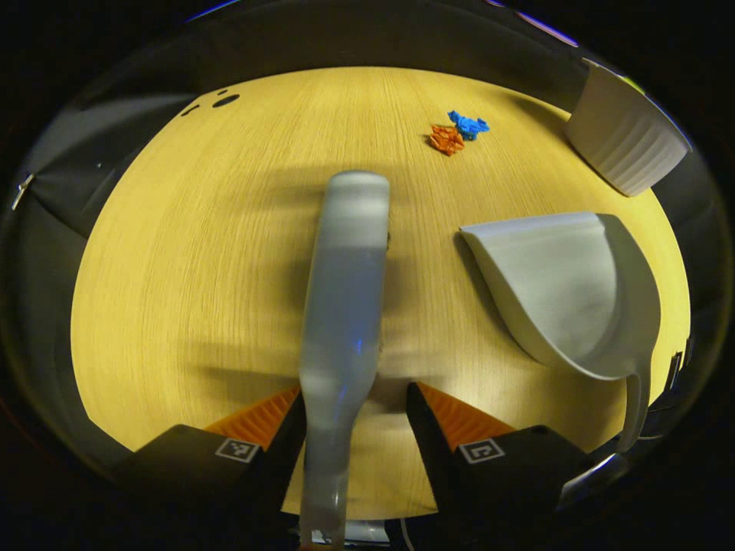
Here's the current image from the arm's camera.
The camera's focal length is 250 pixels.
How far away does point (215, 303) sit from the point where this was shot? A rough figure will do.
Estimated at 0.15m.
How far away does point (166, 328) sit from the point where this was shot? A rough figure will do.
Estimated at 0.14m.
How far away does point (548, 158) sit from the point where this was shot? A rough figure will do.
Estimated at 0.22m.
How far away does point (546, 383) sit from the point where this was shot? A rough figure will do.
Estimated at 0.14m.
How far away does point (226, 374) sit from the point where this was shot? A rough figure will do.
Estimated at 0.13m.
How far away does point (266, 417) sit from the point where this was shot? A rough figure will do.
Estimated at 0.09m.
